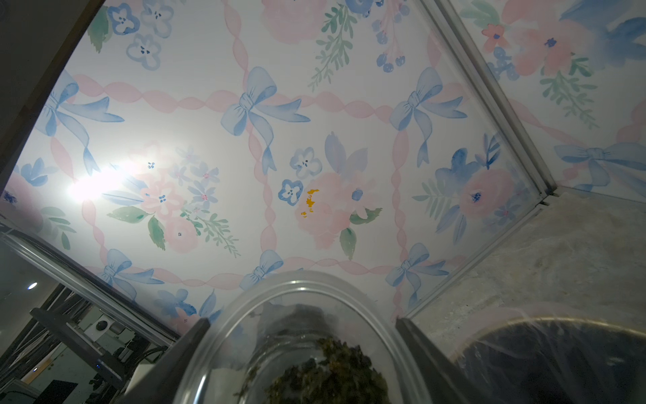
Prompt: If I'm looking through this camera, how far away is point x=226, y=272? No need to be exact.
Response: 603 millimetres.

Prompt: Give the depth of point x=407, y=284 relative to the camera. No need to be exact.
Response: 657 millimetres.

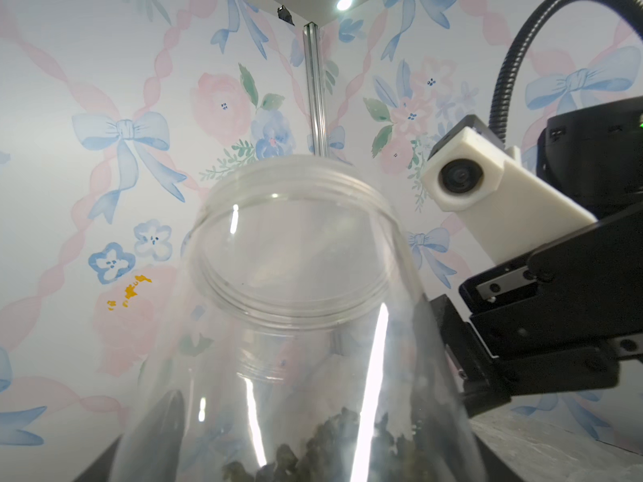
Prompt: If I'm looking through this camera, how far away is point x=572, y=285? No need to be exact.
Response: 142 millimetres.

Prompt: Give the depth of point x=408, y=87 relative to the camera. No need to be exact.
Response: 678 millimetres.

